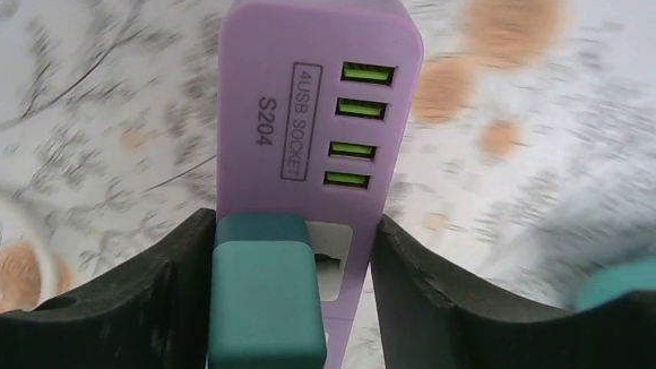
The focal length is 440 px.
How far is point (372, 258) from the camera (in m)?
0.139
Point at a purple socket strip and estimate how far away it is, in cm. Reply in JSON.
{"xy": [292, 31], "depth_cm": 10.3}
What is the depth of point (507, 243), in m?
0.223
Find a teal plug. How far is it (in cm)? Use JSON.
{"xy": [267, 344], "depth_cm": 9.3}
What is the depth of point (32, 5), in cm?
18.5
